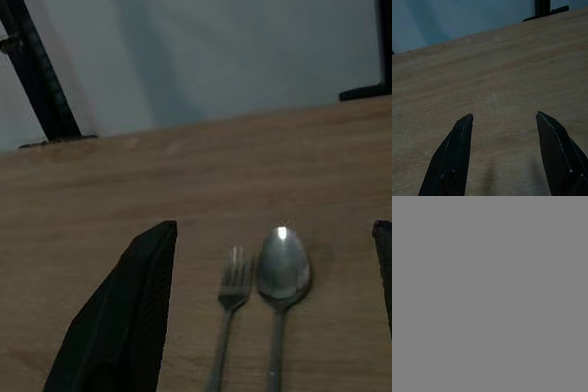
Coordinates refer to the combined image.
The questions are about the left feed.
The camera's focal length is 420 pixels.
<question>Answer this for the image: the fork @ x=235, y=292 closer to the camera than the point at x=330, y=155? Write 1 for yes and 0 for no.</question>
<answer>1</answer>
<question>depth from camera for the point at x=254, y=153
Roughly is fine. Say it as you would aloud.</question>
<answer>fifty-one centimetres</answer>
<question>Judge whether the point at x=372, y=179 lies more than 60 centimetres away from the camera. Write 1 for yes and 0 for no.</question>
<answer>0</answer>
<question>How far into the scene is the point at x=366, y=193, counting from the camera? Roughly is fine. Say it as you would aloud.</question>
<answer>thirty-six centimetres</answer>
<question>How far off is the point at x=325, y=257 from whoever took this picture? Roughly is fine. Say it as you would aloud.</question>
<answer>thirty-one centimetres</answer>
